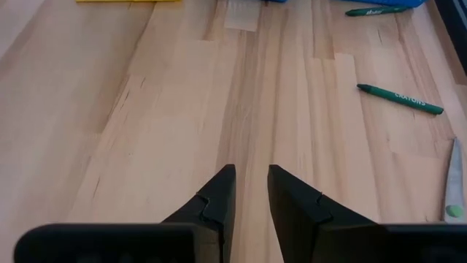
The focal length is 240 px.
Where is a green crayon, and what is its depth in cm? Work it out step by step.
Position in the image: (400, 98)
Edge pixels: (357, 85), (441, 112)
Apparent span = √((441 − 357)² + (112 − 85)²) = 88 px
Actual span ≈ 9.0 cm
Distance = focal length × actual span / apparent span = 240 × 9.0 / 88 = 24.5 cm
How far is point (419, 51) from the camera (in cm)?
29.3
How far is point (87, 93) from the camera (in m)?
0.240
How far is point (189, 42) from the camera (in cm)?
27.9
